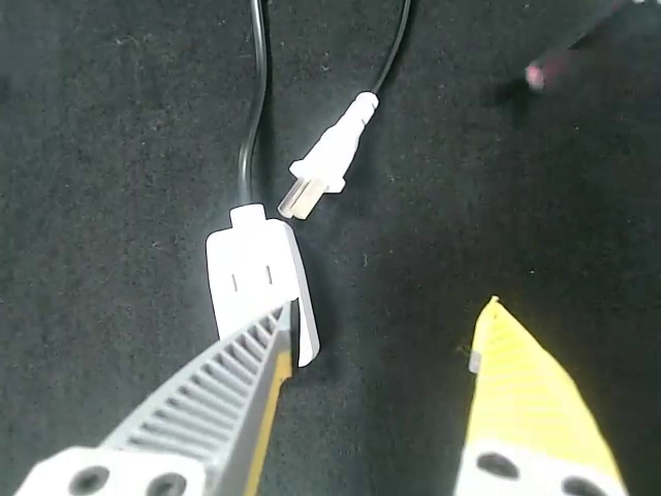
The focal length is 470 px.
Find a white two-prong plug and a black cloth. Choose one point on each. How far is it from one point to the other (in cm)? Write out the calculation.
White two-prong plug: pixel (320, 173), depth: about 15.8 cm
Black cloth: pixel (527, 204), depth: about 16.8 cm
Difference across the image: about 7.4 cm
Depth difference = 16.8 - 15.8 = 1.0 cm
Straight-line distance = sqrt(difference across the image^2 + depth difference^2) = sqrt(7.4^2 + 1.0^2) = 7.5 cm
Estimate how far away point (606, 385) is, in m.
0.159
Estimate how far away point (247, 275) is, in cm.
15.2
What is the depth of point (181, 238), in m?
0.175
